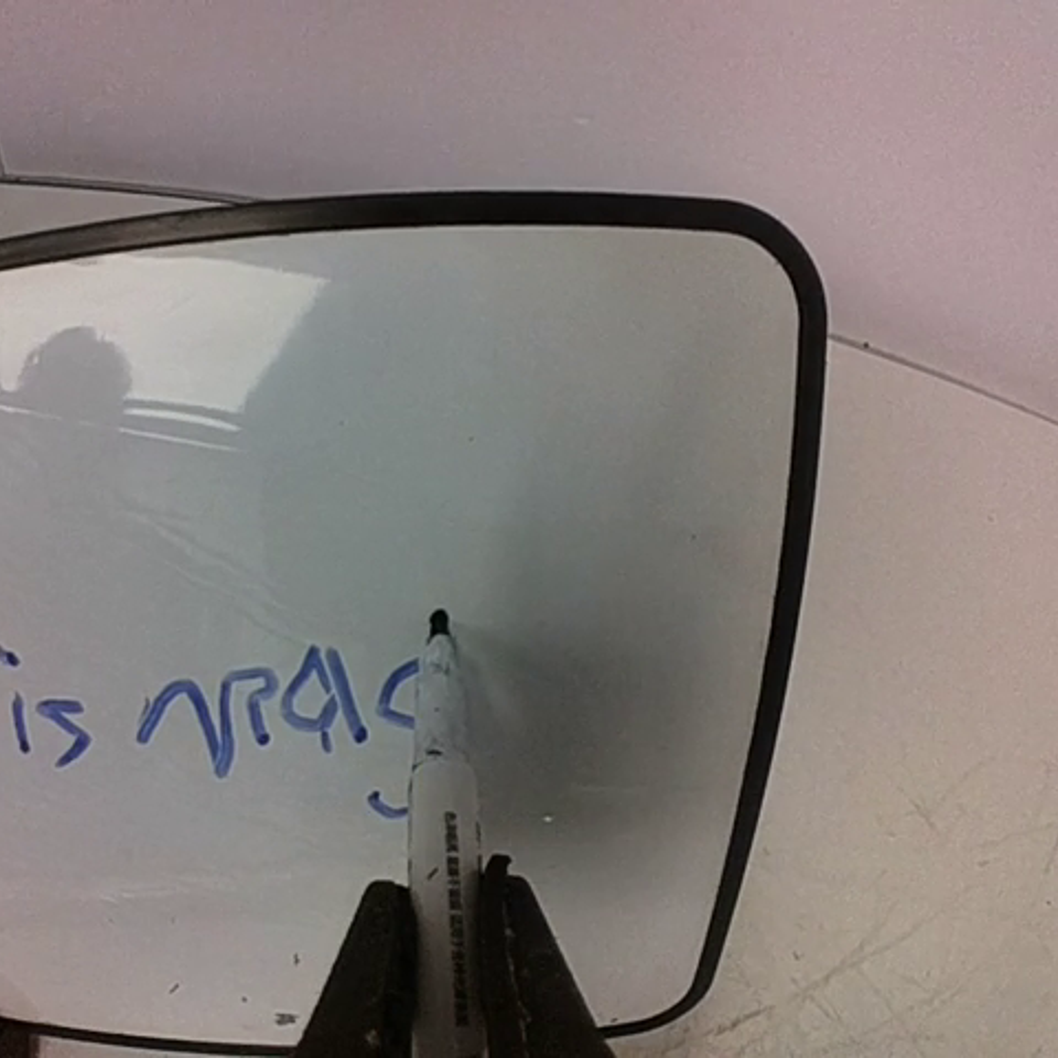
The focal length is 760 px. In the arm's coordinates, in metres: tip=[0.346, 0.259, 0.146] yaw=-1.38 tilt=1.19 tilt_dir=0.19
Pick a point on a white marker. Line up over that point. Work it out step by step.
White marker: at (441, 772)
Spot straight below the gripper: (459, 913)
Error right in the picture ≈ -0.002 m
Error up in the picture ≈ 0.019 m
Picture right, in the arm's axes = (cos(yaw), sin(yaw)) = (cos(-1.38), sin(-1.38)) = (0.190, -0.982)
Picture up, in the arm's axes = (-sin(yaw), cos(yaw)) = (0.982, 0.190)
Move = error right × picture right + error up × picture up = -0.002 × (0.190, -0.982) + 0.019 × (0.982, 0.190) = (0.018, 0.006) m
New position = tip + move = (0.346, 0.259) + (0.018, 0.006) = (0.364, 0.265) m
Length of the move = √(0.018² + 0.006²) = 0.019 m
Lined up before the move (within 0.02 m)? 0.019 < 0.02, so yes
